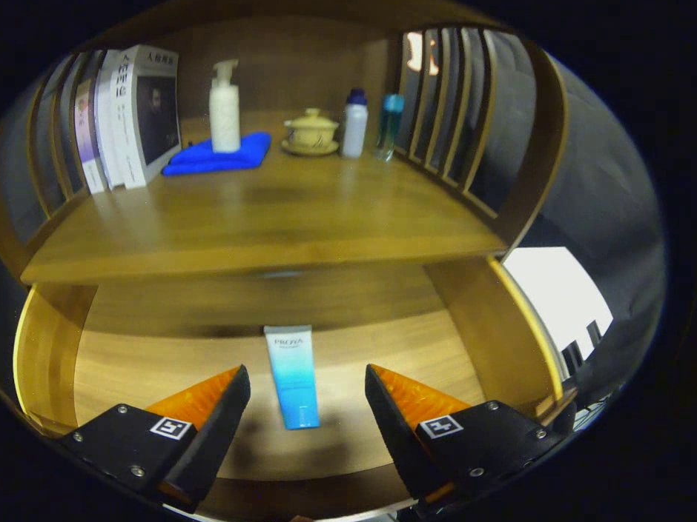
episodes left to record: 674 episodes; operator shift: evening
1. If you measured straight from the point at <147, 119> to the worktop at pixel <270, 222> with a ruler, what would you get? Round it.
It comes to 26 cm.
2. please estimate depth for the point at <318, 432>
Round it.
Roughly 17 cm.
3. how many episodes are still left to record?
674 episodes
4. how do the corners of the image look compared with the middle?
much darker, nearly black
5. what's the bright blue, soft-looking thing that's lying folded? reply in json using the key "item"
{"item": "cloth"}
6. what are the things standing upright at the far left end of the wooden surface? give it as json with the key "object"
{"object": "books"}
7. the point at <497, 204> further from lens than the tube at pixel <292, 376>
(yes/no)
Yes.
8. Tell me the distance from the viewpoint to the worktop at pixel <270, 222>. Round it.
That's 19 cm.
